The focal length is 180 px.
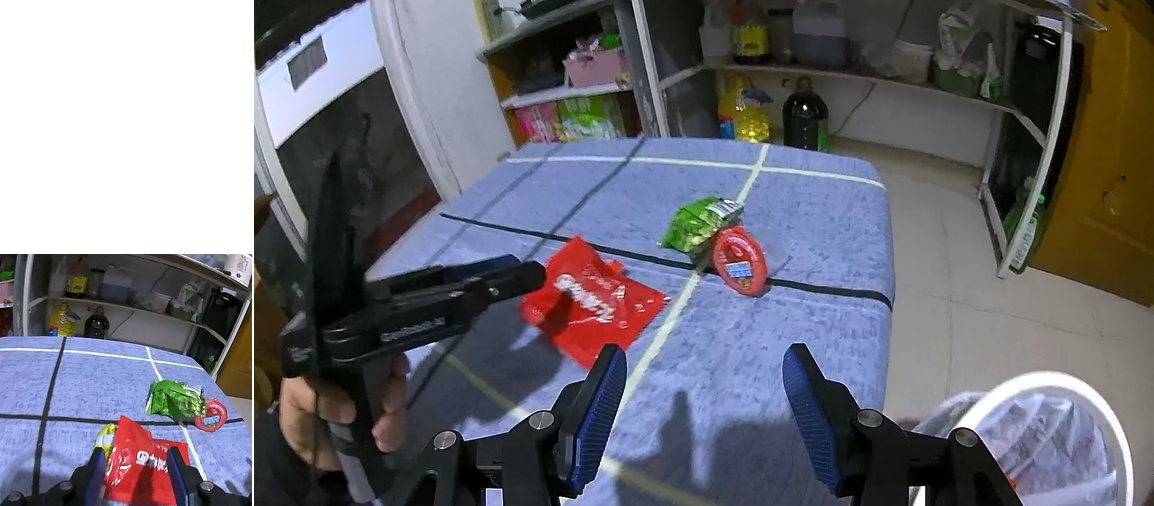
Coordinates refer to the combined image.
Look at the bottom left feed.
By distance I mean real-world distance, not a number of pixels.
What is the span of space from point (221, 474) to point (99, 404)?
6.68 inches

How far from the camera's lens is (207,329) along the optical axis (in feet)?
3.352

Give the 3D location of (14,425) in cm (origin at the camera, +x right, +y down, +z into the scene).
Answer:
(-12.0, 4.4, 15.9)

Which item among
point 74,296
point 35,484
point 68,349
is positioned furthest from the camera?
point 74,296

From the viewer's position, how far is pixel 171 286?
1053 millimetres

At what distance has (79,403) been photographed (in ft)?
0.688

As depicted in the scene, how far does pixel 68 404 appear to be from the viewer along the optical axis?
20.4 cm

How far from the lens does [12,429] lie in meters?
0.155

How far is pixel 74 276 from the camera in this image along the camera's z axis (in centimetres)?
81.8

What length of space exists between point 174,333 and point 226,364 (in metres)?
0.445

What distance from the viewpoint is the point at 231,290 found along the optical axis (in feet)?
3.391

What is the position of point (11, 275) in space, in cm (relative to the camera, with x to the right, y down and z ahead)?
(-47.5, -45.5, 53.2)

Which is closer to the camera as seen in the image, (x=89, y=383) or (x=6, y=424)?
(x=6, y=424)

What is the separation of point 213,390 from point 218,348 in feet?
2.639

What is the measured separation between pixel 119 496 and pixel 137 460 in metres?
0.033

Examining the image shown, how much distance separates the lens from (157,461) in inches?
5.52

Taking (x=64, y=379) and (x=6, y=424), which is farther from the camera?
(x=64, y=379)
